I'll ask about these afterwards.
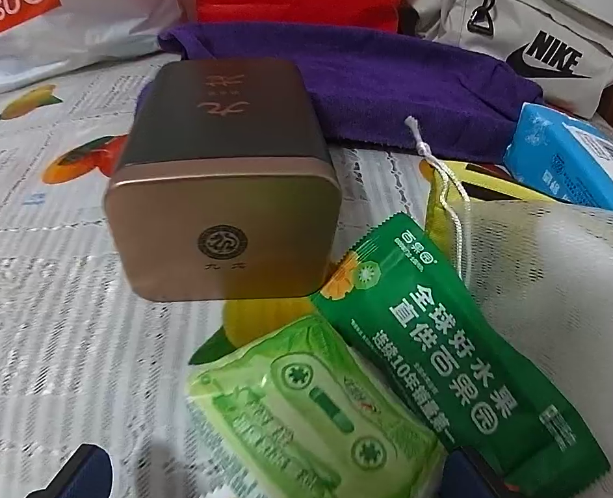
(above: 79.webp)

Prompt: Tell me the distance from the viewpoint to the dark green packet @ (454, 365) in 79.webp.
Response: approx. 12.5 centimetres

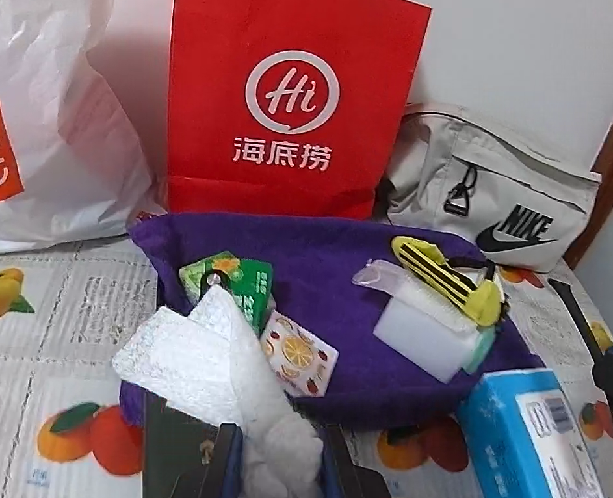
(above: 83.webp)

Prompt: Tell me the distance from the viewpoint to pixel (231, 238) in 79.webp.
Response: approx. 14.1 centimetres

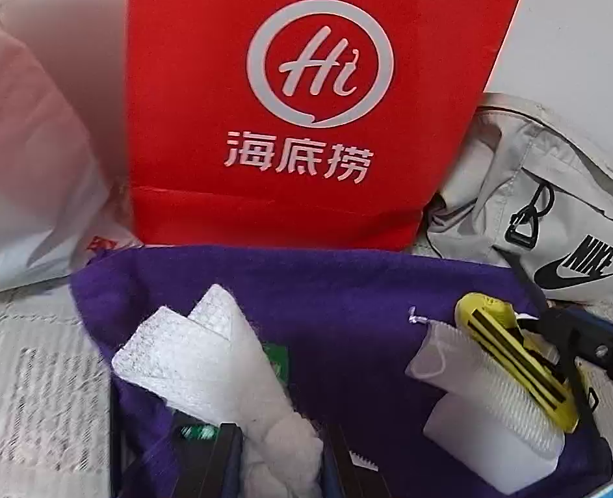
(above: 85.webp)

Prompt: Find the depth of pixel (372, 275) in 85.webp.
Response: approx. 29.4 centimetres

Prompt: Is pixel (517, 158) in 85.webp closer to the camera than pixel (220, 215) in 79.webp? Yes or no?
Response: no

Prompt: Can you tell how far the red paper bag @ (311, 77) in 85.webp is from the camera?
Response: approx. 22.5 centimetres

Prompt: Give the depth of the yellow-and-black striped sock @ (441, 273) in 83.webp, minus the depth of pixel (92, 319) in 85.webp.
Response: 13.5 centimetres

